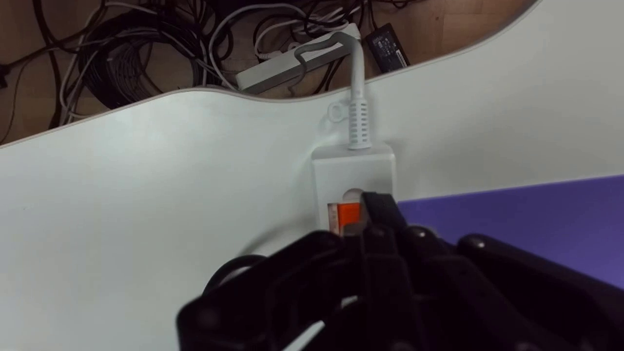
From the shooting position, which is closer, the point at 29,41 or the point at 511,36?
the point at 511,36

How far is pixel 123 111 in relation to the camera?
23.3cm

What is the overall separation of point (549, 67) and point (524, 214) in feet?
0.328

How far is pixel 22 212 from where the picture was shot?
0.251 metres

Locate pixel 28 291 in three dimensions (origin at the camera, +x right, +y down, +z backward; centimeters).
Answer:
(-21.3, 8.5, -26.7)

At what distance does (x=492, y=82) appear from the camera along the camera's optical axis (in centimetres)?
23.0

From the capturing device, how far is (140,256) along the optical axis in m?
0.260

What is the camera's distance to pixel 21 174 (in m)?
0.244

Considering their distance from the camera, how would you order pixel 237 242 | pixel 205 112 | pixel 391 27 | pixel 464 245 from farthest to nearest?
pixel 391 27 > pixel 237 242 > pixel 205 112 > pixel 464 245

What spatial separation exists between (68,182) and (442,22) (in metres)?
0.899

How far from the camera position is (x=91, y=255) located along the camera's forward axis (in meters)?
0.260

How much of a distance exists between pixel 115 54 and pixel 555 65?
3.200ft

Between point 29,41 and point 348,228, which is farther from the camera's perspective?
point 29,41

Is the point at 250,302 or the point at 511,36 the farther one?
the point at 511,36

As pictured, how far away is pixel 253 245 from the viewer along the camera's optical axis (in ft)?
0.845

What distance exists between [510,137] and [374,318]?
0.209 meters

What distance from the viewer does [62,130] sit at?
0.236 meters

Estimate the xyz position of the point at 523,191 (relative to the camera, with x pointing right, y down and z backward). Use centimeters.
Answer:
(14.5, 1.0, -24.8)

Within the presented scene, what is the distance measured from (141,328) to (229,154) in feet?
0.510

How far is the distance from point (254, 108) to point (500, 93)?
0.524ft

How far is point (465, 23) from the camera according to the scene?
2.927ft

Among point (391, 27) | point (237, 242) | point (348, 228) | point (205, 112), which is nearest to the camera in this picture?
point (348, 228)

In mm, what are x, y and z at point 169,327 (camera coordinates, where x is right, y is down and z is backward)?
(-32, 34, -80)
